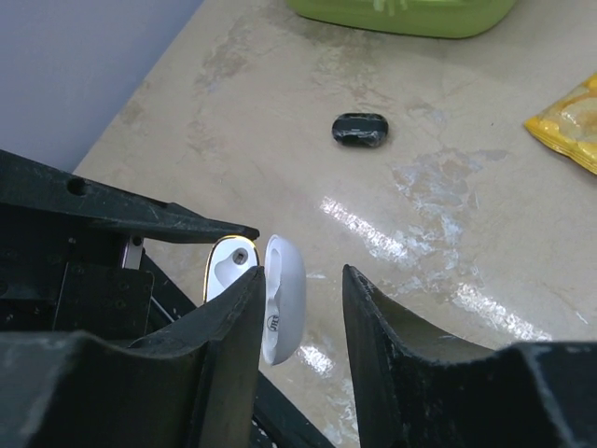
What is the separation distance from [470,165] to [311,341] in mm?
249

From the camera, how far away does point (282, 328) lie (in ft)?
0.48

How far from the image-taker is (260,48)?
55.4cm

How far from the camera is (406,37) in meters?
0.46

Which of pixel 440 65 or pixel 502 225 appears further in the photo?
pixel 440 65

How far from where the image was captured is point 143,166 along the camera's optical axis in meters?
0.57

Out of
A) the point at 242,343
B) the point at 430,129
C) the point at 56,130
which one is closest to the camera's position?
the point at 242,343

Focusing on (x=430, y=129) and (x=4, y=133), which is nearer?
(x=430, y=129)

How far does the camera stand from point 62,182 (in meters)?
0.16

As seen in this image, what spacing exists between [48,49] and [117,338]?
1.833 ft

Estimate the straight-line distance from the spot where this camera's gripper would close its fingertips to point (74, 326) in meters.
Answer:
0.12

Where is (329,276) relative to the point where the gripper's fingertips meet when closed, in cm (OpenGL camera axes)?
(2.7, -3.3, -25.2)

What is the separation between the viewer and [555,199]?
13.47 inches

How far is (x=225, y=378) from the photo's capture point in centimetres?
7.7

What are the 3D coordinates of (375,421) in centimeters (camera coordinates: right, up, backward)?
(1.5, -4.1, -7.8)

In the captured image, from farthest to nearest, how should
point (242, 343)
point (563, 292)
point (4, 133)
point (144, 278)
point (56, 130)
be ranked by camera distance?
point (56, 130) → point (4, 133) → point (563, 292) → point (144, 278) → point (242, 343)

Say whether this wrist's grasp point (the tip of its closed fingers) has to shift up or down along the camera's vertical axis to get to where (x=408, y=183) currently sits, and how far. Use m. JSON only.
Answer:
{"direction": "up", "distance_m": 0.068}

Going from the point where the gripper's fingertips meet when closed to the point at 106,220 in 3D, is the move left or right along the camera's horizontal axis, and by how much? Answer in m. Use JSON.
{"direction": "left", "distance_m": 0.086}

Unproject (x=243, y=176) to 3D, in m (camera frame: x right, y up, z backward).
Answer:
(-0.082, 0.070, -0.487)

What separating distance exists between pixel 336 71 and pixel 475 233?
279 millimetres

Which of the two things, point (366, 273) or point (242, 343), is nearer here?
point (242, 343)

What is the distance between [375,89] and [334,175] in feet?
0.40

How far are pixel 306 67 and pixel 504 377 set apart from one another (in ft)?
1.74

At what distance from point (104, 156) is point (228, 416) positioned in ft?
2.11

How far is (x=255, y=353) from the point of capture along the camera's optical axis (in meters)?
0.12

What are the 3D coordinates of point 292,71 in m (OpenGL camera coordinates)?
(-0.019, 0.222, -0.514)

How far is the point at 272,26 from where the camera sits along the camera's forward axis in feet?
1.83
